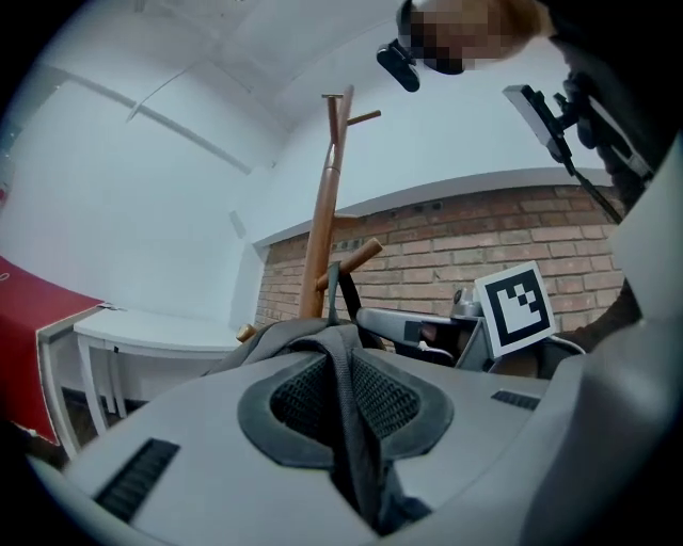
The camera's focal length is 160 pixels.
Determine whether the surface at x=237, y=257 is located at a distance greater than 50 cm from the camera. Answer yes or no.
Yes.
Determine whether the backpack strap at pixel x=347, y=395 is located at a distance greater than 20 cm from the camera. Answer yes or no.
No.
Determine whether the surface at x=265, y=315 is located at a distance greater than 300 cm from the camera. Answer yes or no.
No.
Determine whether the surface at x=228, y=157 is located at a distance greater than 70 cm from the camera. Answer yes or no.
Yes.
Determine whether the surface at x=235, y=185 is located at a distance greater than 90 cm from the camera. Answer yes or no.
Yes.
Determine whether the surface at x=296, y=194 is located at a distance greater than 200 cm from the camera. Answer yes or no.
No.
